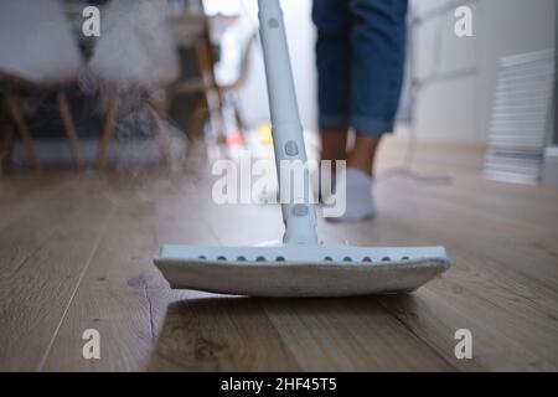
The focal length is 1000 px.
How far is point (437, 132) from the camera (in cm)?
417.5
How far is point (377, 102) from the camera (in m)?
2.340
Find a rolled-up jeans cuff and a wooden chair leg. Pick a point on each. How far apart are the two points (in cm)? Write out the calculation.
Rolled-up jeans cuff: pixel (371, 125), depth ≈ 234.2 cm
Wooden chair leg: pixel (70, 128), depth ≈ 419.2 cm
Offset across the image ≈ 110.3 cm
Depth offset = 419.2 - 234.2 = 185.0 cm
Distance = √(offset across the image² + depth offset²) = √(110.3² + 185.0²) = 215.4 cm
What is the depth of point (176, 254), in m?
1.538
